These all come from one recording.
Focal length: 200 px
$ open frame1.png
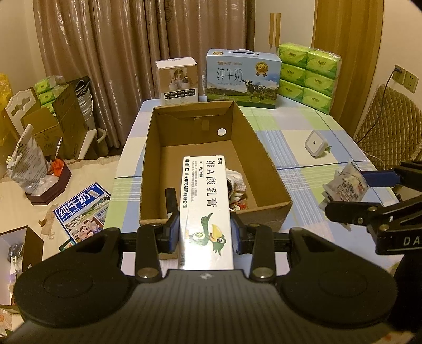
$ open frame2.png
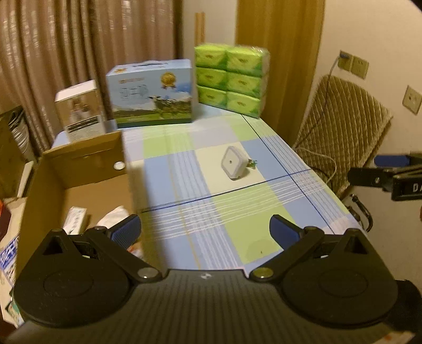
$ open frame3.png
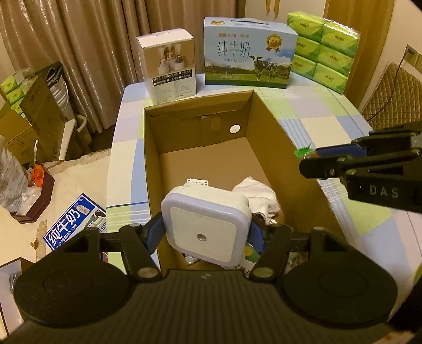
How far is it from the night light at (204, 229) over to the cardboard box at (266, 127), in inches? approximately 10.5 in
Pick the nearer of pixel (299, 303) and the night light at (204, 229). pixel (299, 303)
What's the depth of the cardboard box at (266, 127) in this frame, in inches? approximately 13.3 in
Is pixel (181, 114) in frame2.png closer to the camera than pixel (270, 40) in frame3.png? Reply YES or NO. NO
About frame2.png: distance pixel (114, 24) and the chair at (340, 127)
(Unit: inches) approximately 60.1 in
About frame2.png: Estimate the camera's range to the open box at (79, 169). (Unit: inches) approximately 16.1 in
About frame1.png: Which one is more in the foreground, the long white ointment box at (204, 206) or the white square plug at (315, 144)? the long white ointment box
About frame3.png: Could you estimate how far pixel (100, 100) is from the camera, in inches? approximately 53.7 in
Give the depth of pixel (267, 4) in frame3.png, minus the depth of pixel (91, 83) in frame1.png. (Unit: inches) -22.2 in
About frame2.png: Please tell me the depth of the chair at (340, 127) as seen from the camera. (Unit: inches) approximately 29.3 in
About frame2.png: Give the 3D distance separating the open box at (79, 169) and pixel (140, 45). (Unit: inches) approximately 46.3 in
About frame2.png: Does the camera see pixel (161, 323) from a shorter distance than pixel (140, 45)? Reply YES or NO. YES
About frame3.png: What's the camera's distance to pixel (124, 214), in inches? approximately 13.7 in
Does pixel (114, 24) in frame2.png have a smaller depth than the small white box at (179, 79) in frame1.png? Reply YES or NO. NO
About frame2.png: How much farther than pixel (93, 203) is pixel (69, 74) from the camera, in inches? approximately 26.1 in
